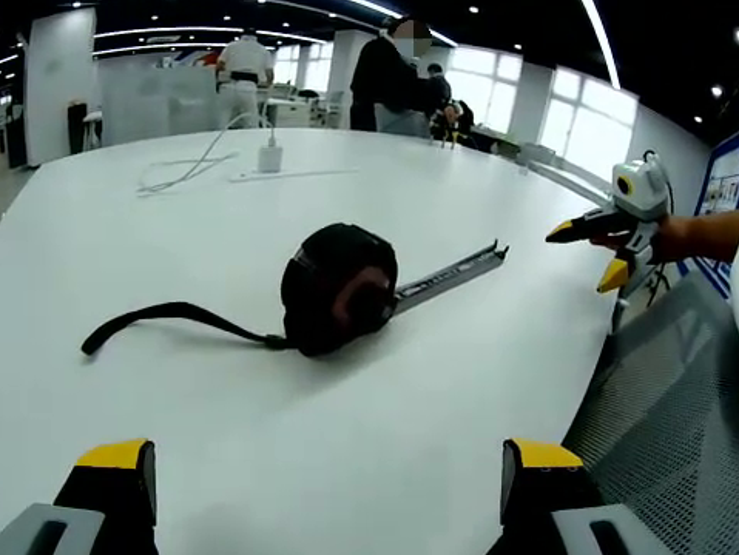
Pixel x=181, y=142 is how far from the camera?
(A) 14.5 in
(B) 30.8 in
B
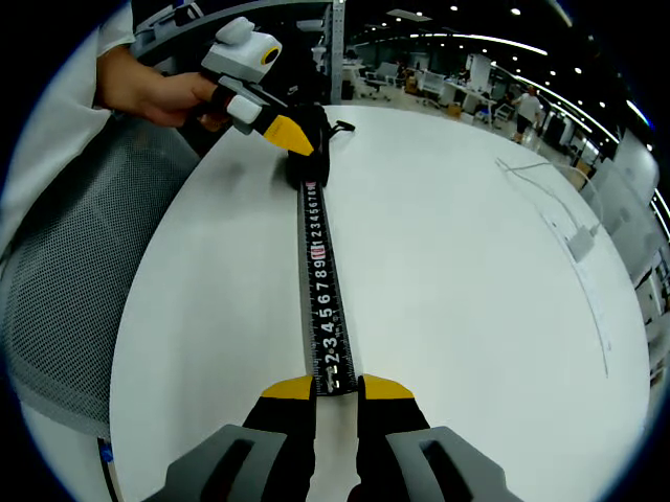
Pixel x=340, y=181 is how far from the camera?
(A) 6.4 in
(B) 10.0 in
B
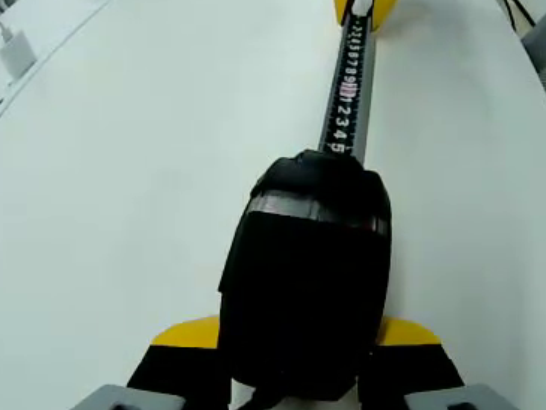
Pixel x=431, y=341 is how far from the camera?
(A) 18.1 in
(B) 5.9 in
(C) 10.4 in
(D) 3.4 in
D
